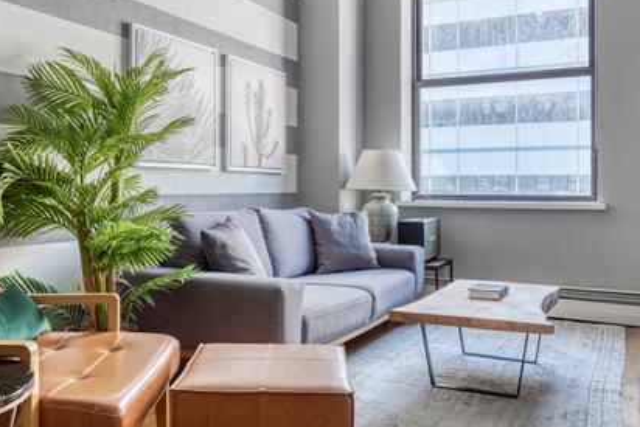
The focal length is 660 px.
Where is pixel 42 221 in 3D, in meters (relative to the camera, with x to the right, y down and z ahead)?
(-1.09, 0.03, 2.53)

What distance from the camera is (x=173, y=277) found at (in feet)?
9.02

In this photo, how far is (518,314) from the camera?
290 centimetres

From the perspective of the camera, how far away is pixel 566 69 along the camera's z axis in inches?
191

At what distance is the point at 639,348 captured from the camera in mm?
3921

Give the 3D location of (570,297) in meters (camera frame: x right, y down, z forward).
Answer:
(1.78, 0.59, 4.79)

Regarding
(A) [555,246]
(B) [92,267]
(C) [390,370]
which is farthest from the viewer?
(A) [555,246]

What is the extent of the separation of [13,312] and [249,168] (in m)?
2.53

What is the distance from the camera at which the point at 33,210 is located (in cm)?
251

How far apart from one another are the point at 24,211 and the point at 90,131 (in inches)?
15.9

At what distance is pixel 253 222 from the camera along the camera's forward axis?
382 centimetres

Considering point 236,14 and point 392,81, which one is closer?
point 236,14

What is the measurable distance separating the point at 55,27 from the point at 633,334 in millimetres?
3819

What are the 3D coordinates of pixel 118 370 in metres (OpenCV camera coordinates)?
(-0.58, 0.45, 1.89)

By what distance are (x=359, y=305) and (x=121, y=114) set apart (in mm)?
1598

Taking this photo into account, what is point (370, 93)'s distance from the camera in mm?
5345

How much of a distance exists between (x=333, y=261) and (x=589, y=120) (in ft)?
7.26

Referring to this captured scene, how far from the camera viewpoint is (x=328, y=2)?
4926 millimetres

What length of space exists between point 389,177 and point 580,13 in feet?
6.08

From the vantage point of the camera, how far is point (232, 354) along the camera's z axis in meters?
2.08

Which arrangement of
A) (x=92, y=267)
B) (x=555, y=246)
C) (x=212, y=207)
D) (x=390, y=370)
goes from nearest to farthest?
(x=92, y=267) → (x=390, y=370) → (x=212, y=207) → (x=555, y=246)

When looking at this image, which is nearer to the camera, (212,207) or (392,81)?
(212,207)

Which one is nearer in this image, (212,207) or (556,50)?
(212,207)
